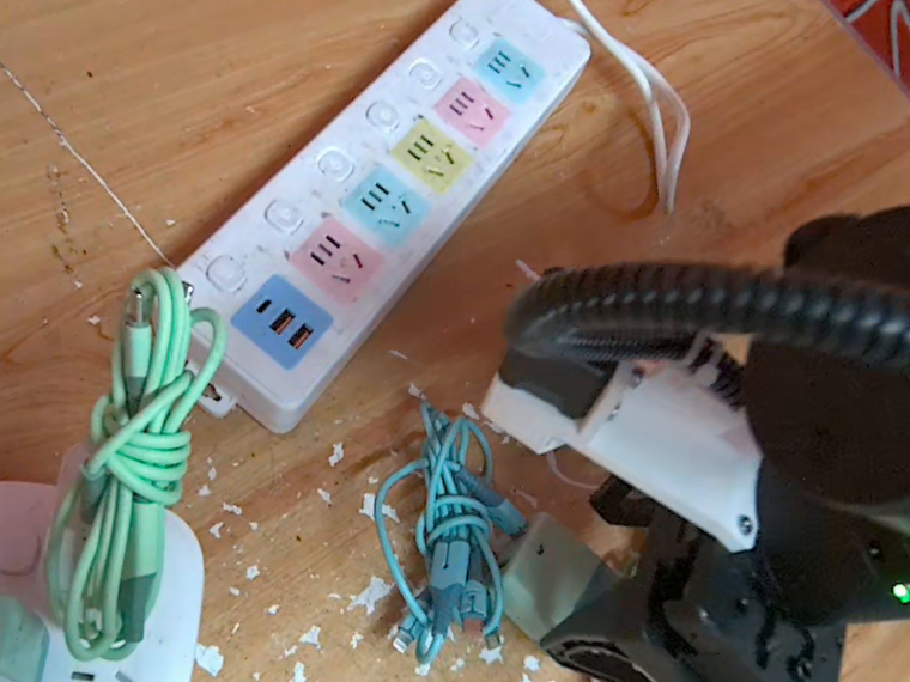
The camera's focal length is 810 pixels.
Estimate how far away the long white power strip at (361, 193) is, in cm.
38.6
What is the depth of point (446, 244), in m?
0.43
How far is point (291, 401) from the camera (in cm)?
34.4
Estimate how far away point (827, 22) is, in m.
0.61
